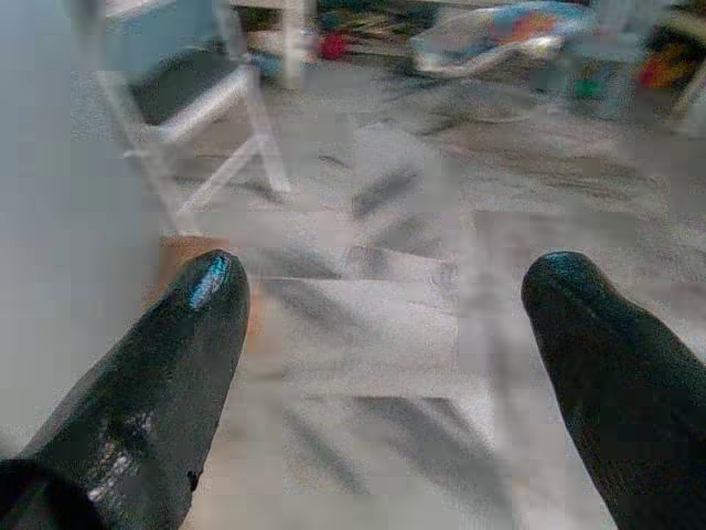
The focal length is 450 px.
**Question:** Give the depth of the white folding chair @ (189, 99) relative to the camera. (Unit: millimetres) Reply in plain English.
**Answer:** Measured from the camera, the white folding chair @ (189, 99) is 944 millimetres away.

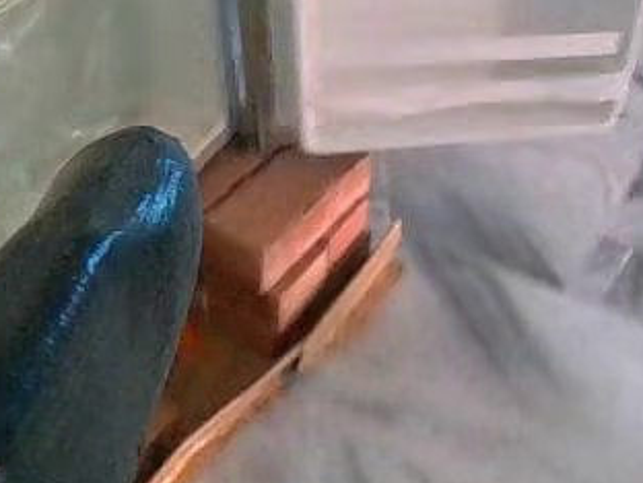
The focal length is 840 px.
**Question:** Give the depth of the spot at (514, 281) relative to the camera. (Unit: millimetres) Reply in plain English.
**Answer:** Measured from the camera, the spot at (514, 281) is 1093 millimetres away.

